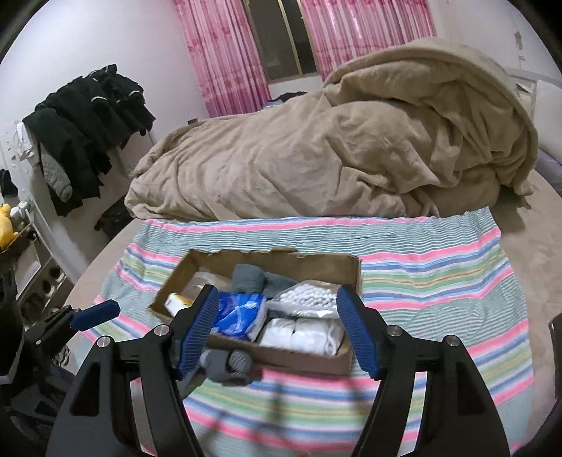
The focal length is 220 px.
**Question:** Locate a rumpled tan blanket and estimate the distance from the camera (inches).
**Answer:** (337, 151), 14 inches

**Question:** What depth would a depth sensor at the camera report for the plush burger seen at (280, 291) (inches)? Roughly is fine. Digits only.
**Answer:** Not found.

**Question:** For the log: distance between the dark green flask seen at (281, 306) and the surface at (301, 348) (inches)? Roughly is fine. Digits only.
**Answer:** Not in view.

**Question:** Of the striped sheet seen at (439, 281) and the surface at (175, 339), which lies nearer to the camera?
**Answer:** surface at (175, 339)

